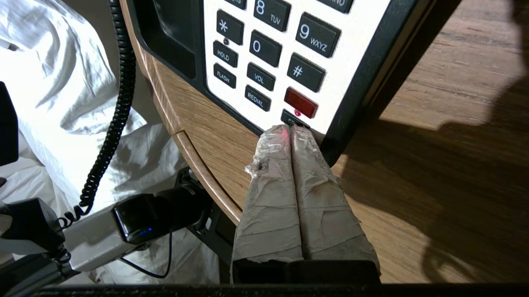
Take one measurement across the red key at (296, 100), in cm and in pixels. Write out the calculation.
Physical size ≈ 1.4 cm
Endpoints: (285, 93), (315, 113)
Apparent size = √((315 - 285)² + (113 - 93)²) = 36 px
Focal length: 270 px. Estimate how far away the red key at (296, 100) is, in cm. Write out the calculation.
Depth = focal length × physical size / apparent size = 270 × 1.4 / 36 = 10.5 cm
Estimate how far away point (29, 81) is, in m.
0.422
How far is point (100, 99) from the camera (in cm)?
47.9
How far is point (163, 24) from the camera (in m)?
0.157
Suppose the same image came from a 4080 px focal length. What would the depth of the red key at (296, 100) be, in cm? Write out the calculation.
Depth = focal length × physical size / apparent size = 4080 × 1.4 / 36 = 158.7 cm
